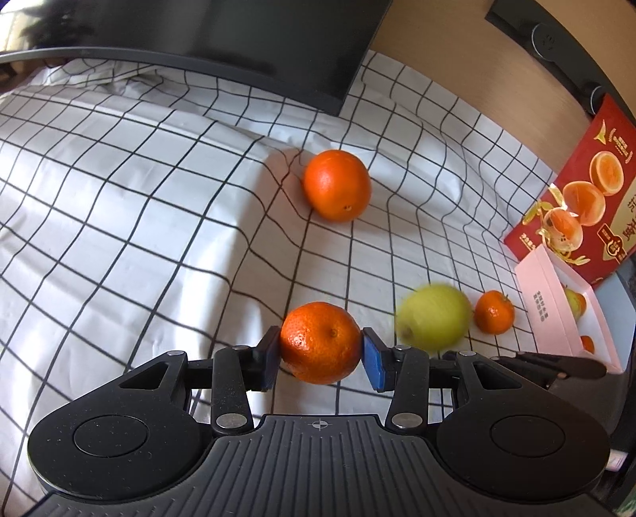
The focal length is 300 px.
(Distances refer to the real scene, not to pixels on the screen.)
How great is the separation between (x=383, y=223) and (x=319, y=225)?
0.090 metres

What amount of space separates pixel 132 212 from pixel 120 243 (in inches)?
1.02

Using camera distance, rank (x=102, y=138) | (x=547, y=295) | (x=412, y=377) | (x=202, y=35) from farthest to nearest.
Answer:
(x=547, y=295), (x=202, y=35), (x=102, y=138), (x=412, y=377)

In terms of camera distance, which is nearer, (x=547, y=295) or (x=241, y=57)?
(x=241, y=57)

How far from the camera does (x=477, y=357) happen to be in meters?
0.086

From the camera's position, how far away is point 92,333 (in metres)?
0.142

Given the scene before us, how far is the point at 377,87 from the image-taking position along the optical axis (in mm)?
368

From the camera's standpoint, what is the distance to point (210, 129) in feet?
0.828

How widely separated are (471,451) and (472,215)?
436 mm

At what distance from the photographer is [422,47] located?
32.0 centimetres

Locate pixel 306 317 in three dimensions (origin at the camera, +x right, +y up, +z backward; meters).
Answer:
(-0.005, -0.025, -0.132)

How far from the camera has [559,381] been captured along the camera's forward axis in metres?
0.144

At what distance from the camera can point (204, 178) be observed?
0.727 feet

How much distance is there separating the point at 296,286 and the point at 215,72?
0.792 ft

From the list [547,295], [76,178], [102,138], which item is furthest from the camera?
[547,295]

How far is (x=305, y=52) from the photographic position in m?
0.240

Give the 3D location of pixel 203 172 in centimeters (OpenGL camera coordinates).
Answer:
(-9.4, 7.4, -22.4)

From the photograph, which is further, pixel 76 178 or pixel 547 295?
pixel 547 295

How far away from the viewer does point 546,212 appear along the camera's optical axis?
15.25 inches

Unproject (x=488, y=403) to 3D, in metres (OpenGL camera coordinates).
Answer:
(0.044, -0.036, -0.061)

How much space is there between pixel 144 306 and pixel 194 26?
287 mm

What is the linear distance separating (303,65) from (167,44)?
0.162 meters

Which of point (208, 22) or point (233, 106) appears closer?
point (208, 22)
